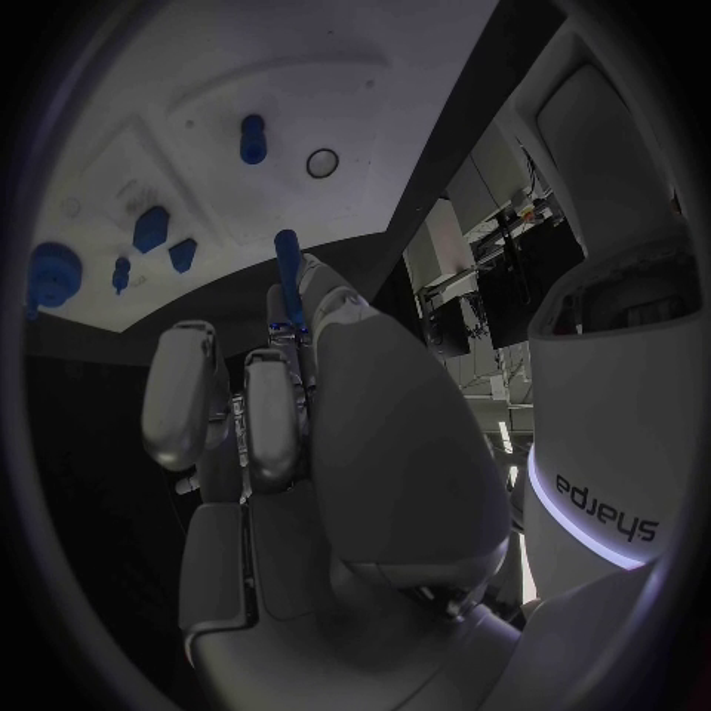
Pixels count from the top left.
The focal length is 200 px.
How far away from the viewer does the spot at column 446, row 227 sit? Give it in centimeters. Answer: Around 123.9 cm
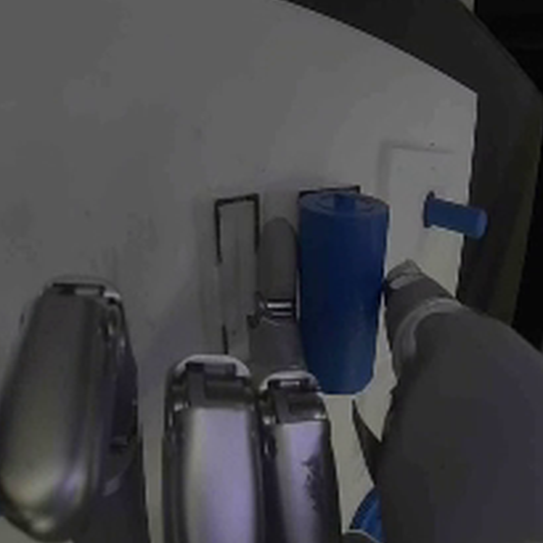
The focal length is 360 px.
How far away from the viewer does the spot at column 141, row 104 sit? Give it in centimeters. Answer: Around 12.0 cm
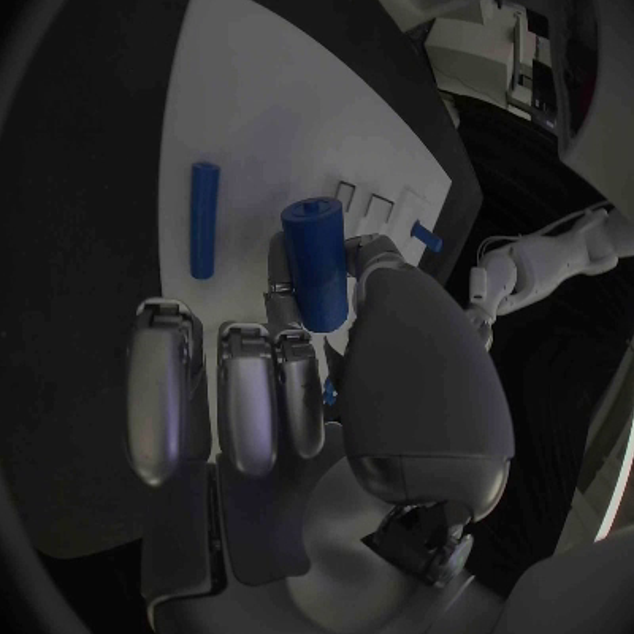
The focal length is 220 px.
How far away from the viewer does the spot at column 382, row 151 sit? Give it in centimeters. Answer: Around 17.3 cm
